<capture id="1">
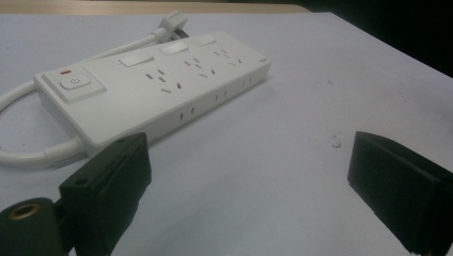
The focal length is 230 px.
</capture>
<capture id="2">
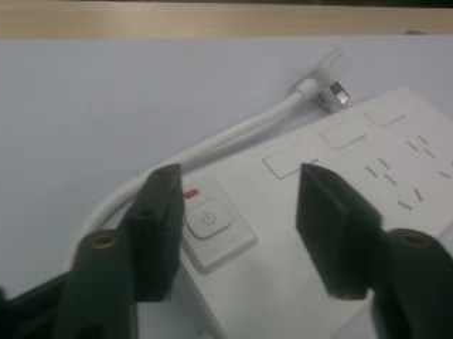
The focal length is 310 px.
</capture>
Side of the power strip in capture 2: right.
